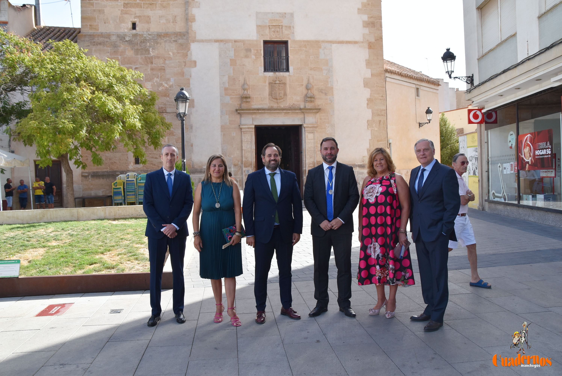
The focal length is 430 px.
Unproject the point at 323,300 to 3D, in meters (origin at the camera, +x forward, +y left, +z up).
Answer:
(4.80, -0.48, -1.27)

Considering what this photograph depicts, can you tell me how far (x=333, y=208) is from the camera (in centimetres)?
468

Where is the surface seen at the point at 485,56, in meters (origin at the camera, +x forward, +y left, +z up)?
(13.28, -6.37, 4.10)

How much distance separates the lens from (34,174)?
1895 cm

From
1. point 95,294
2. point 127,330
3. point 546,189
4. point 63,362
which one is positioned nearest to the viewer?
point 63,362

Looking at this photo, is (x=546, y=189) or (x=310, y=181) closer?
(x=310, y=181)

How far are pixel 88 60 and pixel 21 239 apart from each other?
7.93m

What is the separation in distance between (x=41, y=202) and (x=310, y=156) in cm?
1161

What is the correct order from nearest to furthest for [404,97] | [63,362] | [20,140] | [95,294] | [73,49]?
[63,362] < [95,294] < [73,49] < [20,140] < [404,97]

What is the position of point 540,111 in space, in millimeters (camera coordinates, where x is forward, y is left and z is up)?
(11141, -6789, 2010)

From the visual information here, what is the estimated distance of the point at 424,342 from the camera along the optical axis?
12.8ft

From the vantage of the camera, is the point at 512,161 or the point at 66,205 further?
the point at 66,205

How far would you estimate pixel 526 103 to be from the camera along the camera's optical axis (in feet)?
38.7

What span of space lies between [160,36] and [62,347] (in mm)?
16623

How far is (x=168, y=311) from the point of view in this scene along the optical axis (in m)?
5.05

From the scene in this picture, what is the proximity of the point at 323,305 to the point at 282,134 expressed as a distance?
18230 millimetres

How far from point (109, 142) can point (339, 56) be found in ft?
34.7

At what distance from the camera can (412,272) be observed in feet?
14.9

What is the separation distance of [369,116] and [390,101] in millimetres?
5702

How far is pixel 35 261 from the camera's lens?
741 centimetres

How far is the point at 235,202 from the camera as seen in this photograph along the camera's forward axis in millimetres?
4641

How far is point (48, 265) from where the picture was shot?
7176mm

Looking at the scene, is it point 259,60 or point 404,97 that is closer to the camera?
point 259,60
